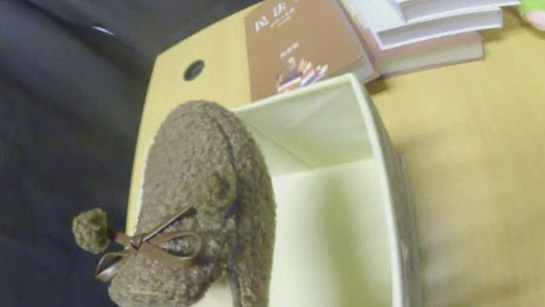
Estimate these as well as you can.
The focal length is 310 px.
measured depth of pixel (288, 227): 0.34m
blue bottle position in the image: Blue bottle not found
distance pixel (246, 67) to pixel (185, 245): 0.47m
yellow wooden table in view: Yes
